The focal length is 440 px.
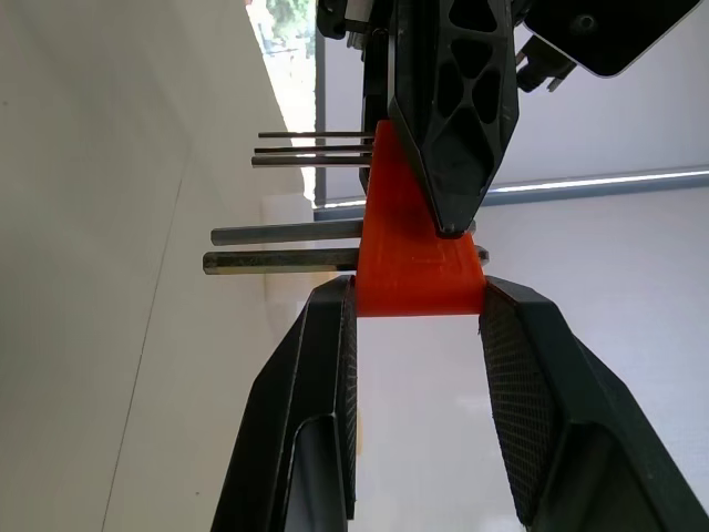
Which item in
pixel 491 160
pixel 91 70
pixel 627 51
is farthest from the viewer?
pixel 91 70

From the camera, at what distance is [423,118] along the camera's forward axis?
0.312 ft

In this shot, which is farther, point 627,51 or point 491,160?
point 627,51

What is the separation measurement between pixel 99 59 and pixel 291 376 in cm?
29.3

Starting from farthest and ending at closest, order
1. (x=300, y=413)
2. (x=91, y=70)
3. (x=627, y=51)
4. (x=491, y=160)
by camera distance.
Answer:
(x=91, y=70)
(x=627, y=51)
(x=491, y=160)
(x=300, y=413)

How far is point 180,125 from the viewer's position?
1.223 ft

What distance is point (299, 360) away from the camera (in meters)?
0.068

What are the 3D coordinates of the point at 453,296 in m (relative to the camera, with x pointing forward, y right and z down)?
(0.092, 0.021, 0.007)

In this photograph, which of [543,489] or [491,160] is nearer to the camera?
[543,489]

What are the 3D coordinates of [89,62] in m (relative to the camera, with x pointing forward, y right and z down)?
(0.262, -0.159, -0.121)

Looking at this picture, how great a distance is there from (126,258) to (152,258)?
0.100 feet

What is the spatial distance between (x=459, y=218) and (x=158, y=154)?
303 millimetres

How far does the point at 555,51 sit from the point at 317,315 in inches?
5.29

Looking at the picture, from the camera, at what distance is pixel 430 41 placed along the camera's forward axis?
9.4 cm

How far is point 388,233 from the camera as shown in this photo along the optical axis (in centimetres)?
10.2

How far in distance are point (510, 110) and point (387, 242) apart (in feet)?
0.128

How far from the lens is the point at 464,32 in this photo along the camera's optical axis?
9.0 cm

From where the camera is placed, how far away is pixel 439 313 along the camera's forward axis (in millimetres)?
95

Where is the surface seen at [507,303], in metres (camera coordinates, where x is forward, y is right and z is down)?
(0.079, 0.028, 0.007)

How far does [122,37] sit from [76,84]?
2.90 inches

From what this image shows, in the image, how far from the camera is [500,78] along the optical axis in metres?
0.093

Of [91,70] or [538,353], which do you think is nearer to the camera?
[538,353]

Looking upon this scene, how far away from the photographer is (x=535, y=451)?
0.065 metres
